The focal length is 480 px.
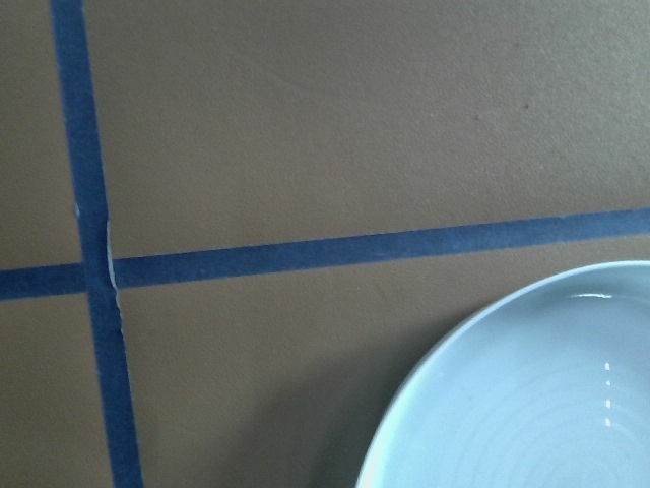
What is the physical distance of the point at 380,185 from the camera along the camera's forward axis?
16.7cm

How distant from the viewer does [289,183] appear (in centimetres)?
16.4

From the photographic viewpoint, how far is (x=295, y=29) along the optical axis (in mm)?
159

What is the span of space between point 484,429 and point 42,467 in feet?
0.510

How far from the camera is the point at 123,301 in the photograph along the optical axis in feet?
0.528

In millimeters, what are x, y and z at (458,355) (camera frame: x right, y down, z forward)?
(47, 36, 169)

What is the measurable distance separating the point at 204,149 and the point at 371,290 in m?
0.075

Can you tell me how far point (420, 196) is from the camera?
0.169 m

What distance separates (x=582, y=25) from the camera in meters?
0.170

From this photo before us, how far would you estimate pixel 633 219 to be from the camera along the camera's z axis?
179 millimetres

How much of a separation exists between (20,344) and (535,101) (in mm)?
196

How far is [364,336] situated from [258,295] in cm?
4.0

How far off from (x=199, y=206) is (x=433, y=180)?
81 millimetres

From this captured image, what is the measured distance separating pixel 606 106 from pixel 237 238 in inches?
5.57

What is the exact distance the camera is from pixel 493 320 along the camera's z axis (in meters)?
0.168

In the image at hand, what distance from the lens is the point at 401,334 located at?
17.3 cm

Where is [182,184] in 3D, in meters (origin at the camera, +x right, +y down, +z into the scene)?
(-0.047, -0.023, 0.160)

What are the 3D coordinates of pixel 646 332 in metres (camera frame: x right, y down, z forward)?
(0.118, 0.029, 0.176)
